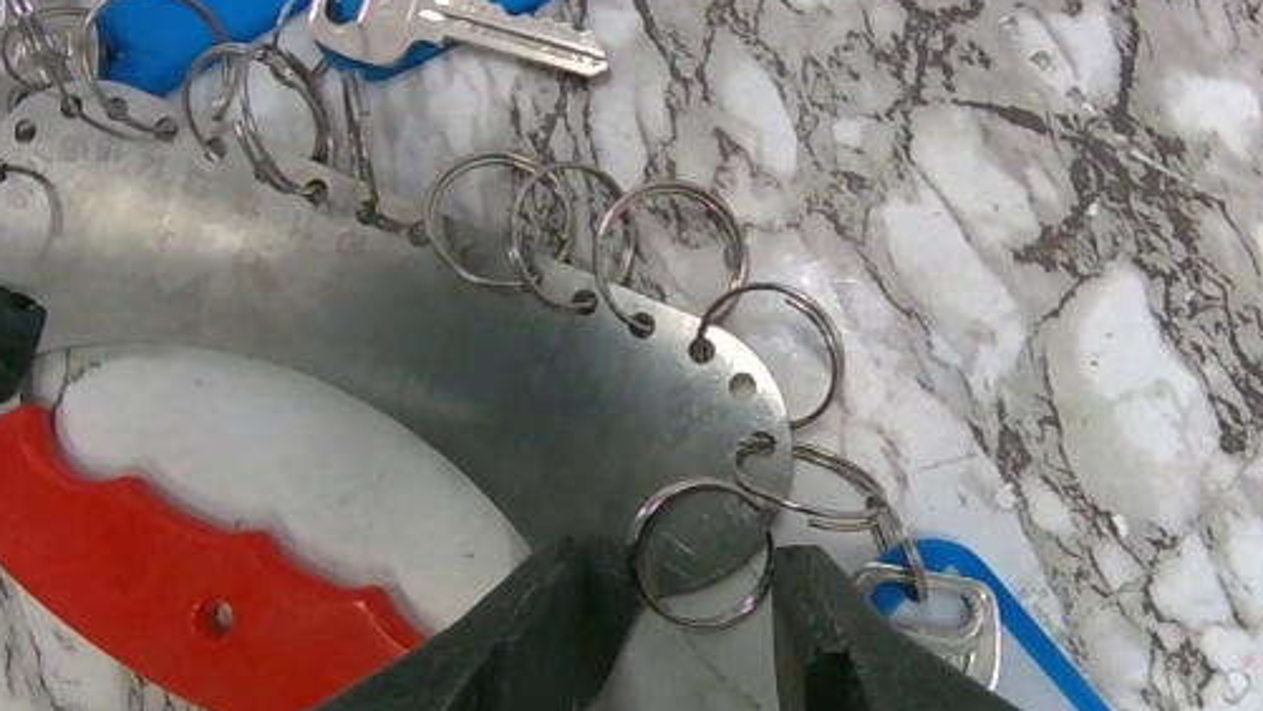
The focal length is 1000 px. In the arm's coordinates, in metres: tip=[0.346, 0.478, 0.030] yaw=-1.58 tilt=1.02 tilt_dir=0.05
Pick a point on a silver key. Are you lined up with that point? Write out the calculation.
Silver key: pixel (417, 3)
Where the gripper would land if it went straight down: (680, 560)
Error right in the image ≈ -0.044 m
Error up in the image ≈ 0.095 m
Image right, in the arm's axes = (cos(yaw), sin(yaw)) = (cos(-1.58), sin(-1.58)) = (-0.009, -1.000)
Image up, in the arm's axes = (-sin(yaw), cos(yaw)) = (1.000, -0.009)
Move = error right × image right + error up × image up = -0.044 × (-0.009, -1.000) + 0.095 × (1.000, -0.009) = (0.095, 0.043) m
New position = tip + move = (0.346, 0.478) + (0.095, 0.043) = (0.441, 0.521) m
Distance to move = √(0.095² + 0.043²) = 0.104 m
Lined up (within 0.02 m)? 0.104 ≥ 0.02, so no
